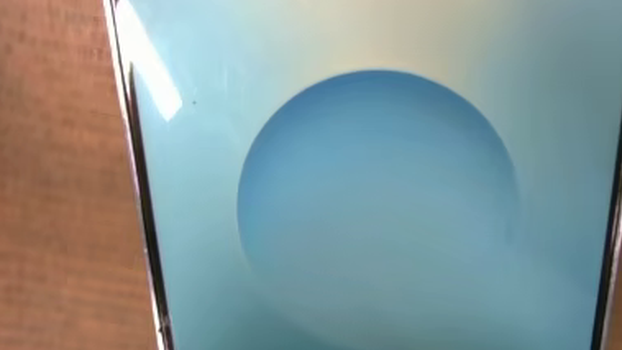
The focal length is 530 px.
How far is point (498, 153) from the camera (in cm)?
7.7
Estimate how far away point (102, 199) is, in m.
0.09
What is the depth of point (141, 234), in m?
0.09
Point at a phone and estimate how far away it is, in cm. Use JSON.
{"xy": [379, 101], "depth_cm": 7.6}
